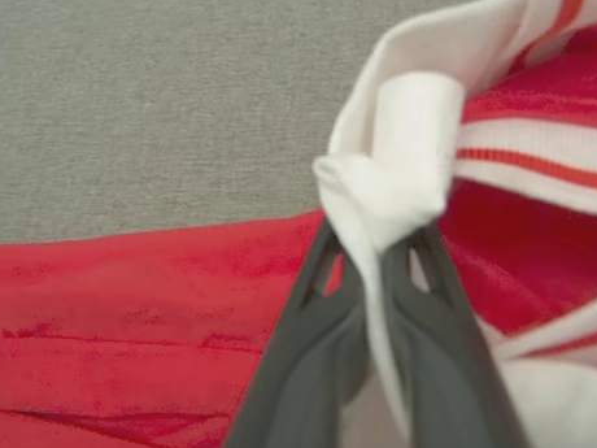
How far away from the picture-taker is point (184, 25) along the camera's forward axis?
29.8 cm

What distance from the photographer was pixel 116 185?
0.883ft

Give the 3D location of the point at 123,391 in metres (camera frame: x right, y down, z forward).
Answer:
(-0.054, 0.052, 0.210)

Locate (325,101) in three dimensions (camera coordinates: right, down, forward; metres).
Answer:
(0.011, -0.049, 0.253)

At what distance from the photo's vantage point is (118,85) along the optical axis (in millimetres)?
293

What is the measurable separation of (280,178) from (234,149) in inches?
1.01

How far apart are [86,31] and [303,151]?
144 millimetres

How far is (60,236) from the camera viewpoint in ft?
0.877

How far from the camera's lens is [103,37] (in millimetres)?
311

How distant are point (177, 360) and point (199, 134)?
0.321 ft

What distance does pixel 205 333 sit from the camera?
0.215 metres

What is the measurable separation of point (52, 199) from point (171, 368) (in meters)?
0.109

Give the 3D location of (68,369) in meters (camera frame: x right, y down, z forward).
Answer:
(-0.074, 0.046, 0.216)

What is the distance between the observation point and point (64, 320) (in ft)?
0.762

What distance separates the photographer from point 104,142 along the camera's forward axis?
281 mm

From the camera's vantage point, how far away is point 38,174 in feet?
0.937
